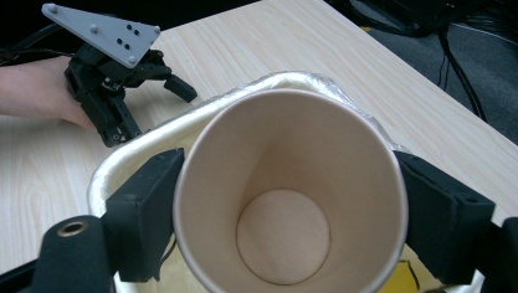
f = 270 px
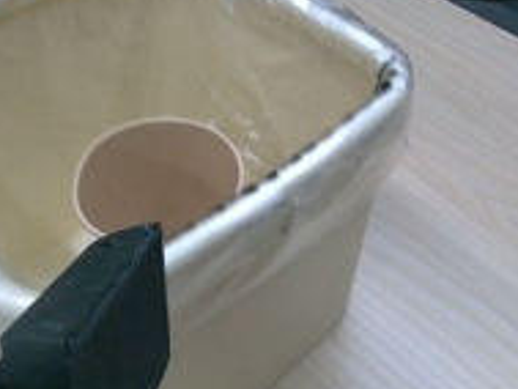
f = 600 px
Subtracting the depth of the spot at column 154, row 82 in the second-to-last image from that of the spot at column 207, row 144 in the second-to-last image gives -0.297 m.
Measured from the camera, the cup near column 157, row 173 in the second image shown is 0.283 m away.
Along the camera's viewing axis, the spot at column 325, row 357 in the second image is 0.291 m out.
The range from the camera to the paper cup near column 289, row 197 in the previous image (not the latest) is 0.145 m.
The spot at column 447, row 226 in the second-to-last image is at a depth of 0.065 m.
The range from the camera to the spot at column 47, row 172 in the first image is 0.301 m.
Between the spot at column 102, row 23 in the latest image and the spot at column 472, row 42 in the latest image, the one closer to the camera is the spot at column 102, row 23 in the latest image.
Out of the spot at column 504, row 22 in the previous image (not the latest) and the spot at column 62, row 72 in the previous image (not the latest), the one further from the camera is the spot at column 504, row 22 in the previous image (not the latest).
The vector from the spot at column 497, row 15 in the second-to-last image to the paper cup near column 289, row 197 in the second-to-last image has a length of 2.013 m.
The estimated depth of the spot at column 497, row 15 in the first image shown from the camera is 1.490 m.
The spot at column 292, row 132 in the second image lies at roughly 0.282 m from the camera.
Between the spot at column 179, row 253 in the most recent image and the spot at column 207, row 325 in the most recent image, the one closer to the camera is the spot at column 179, row 253 in the most recent image.
